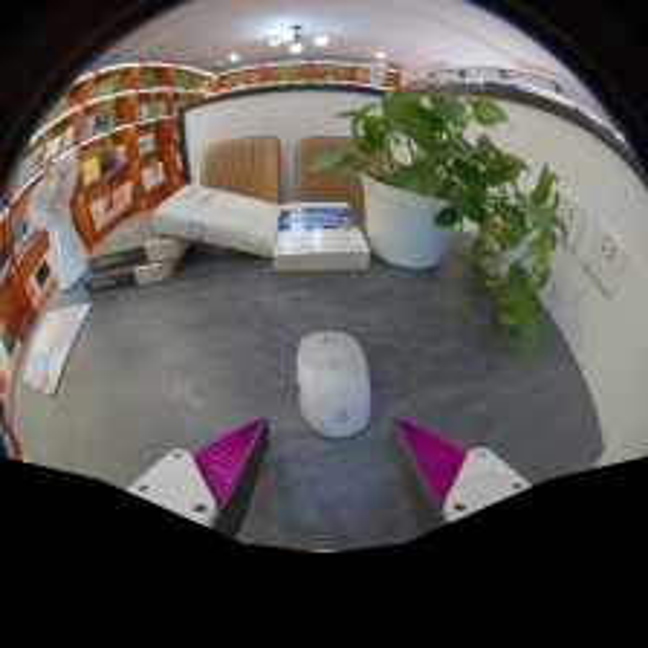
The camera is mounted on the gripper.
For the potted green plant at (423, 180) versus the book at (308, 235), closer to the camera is the potted green plant.
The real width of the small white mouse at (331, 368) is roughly 5.8 cm.
